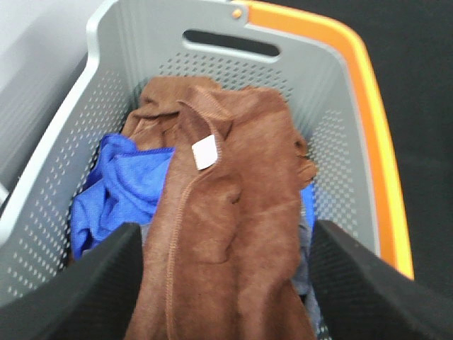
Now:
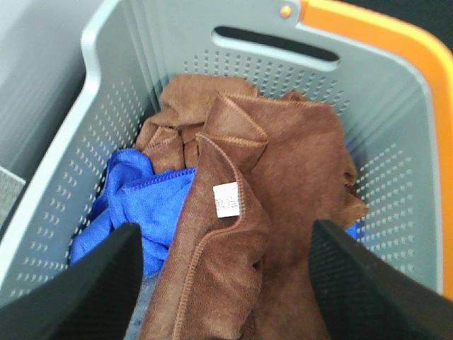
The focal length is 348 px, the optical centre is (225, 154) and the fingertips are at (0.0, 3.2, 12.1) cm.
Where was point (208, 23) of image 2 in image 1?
[179, 28]
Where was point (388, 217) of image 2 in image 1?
[334, 173]
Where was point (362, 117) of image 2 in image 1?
[303, 101]
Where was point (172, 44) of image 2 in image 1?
[150, 49]
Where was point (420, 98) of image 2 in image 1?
[339, 71]
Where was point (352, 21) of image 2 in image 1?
[285, 18]
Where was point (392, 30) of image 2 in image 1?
[312, 21]
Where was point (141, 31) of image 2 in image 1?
[127, 34]
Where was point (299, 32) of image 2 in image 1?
[248, 31]
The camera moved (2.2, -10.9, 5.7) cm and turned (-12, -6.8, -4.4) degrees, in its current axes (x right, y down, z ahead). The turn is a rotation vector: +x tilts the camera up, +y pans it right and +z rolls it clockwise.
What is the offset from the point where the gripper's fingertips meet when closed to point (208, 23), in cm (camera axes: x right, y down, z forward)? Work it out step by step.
Same point in image 1: (179, 28)
Lens distortion: small
With the camera's turn undone = (179, 28) rotated by (12, 6.8, 4.4) degrees = (232, -63)
Disparity in y = -63 - 23 = -86 px
Pixels from centre = -63 - 154 = -217 px
Depth = (focal length * move down - pixels from centre * move ahead) / disparity = (348 * (-10.9) - (-217) * 5.7) / (-86) = (-3793.2 - (-1236.9)) / (-86) = -2556.3 / (-86) = 29.7 cm
Right of the camera = (x - centre x) * depth / focal length = (208 - 225) * 29.7 / 348 = -1.5 cm
Down from the camera = (y - centre y) * depth / focal length = (23 - 154) * 29.7 / 348 = -11.2 cm
Offset = (right, down, depth) - fingertips = (-1.5, -11.2, 29.7) - (0.0, 3.2, 12.1) = (-1.5, -14.4, 17.6) cm
Would closing now pinch that exact spot? no
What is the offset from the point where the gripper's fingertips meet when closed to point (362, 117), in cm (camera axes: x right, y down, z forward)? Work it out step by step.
Same point in image 1: (303, 101)
Lens distortion: small
With the camera's turn undone = (303, 101) rotated by (12, 6.8, 4.4) degrees = (361, 28)
Disparity in y = 28 - 117 = -89 px
Pixels from centre = 28 - 154 = -126 px
Depth = (focal length * move down - pixels from centre * move ahead) / disparity = (348 * (-10.9) - (-126) * 5.7) / (-89) = (-3793.2 - (-718.2)) / (-89) = -3075 / (-89) = 34.6 cm
Right of the camera ≈ 13.4 cm
Down from the camera ≈ -3.6 cm
Offset = (right, down, depth) - fingertips = (13.4, -3.6, 34.6) - (0.0, 3.2, 12.1) = (13.4, -6.8, 22.5) cm
Would closing now pinch that exact spot? no
